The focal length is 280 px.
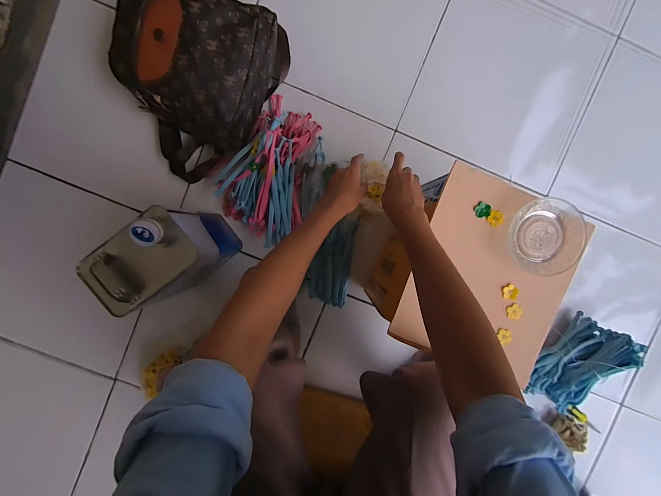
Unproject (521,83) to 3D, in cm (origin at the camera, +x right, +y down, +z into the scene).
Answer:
(46.5, -40.1, 69.2)

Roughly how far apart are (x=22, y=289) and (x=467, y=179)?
106.8cm

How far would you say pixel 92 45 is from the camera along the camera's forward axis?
65.4 centimetres

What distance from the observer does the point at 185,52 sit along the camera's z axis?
0.486 metres

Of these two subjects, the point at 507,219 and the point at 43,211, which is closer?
the point at 507,219

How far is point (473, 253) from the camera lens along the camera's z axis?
438mm

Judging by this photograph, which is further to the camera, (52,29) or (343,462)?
(52,29)

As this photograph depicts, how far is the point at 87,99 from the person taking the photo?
2.223 feet

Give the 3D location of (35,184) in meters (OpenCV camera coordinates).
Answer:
(-0.711, -0.152, 0.684)

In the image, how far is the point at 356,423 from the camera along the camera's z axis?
0.557 meters

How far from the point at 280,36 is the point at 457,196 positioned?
511mm

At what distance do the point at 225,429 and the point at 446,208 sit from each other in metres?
0.385

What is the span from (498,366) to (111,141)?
948 mm

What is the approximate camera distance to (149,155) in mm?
794

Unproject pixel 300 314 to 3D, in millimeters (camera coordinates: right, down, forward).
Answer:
(-71, 156, 670)

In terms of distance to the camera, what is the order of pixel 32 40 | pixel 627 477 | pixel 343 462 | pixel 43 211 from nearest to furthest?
pixel 343 462
pixel 32 40
pixel 43 211
pixel 627 477

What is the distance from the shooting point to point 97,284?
0.421 m

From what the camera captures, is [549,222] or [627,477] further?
[627,477]

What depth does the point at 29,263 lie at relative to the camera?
73.1cm

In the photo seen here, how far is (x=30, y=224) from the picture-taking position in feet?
2.314

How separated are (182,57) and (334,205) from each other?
381mm

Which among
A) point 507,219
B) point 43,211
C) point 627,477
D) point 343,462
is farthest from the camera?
point 627,477

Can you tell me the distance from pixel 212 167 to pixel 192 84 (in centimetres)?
16.7
